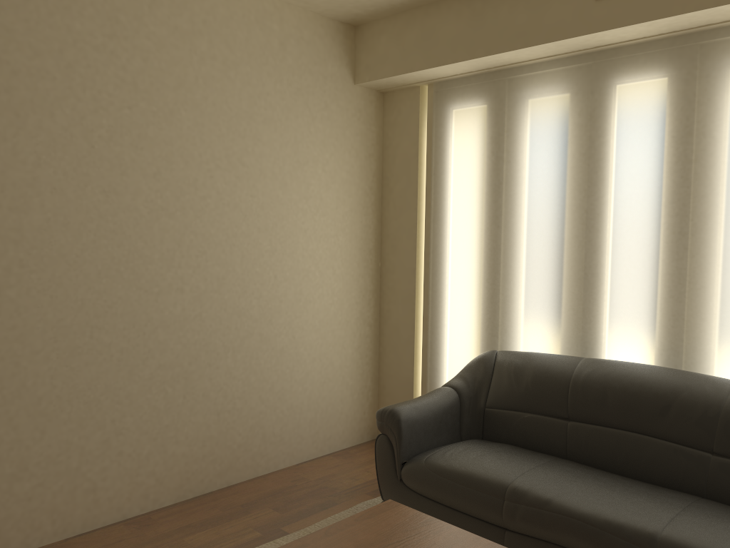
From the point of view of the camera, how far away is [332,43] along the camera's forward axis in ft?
14.0

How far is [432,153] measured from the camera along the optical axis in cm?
434

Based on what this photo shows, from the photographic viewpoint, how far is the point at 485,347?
4095 millimetres

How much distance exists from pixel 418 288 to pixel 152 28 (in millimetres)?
2375

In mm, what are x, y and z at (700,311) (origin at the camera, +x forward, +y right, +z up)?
(3187, 1691, -189)

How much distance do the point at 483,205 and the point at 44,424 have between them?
2787mm

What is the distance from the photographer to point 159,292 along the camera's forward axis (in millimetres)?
3483

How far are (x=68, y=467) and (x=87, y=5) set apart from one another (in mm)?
2305

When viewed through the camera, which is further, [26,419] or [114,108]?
[114,108]

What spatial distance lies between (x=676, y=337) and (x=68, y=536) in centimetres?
327

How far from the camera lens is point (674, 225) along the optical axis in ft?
10.7

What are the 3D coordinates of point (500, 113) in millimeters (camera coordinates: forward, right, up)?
(3956, 845, 1006)

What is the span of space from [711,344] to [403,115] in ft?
8.19

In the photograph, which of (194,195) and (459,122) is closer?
(194,195)

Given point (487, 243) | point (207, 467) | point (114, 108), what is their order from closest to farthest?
point (114, 108)
point (207, 467)
point (487, 243)

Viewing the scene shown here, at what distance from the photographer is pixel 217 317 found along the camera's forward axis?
3755mm

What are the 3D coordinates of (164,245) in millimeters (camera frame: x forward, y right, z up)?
(3487, -1107, 159)

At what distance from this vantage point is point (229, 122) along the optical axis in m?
3.74

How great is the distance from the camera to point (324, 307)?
4.36 metres

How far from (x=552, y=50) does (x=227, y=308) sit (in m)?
2.39

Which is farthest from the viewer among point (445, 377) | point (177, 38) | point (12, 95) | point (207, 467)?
point (445, 377)

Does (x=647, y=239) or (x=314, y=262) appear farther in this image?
(x=314, y=262)

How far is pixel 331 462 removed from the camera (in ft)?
14.1
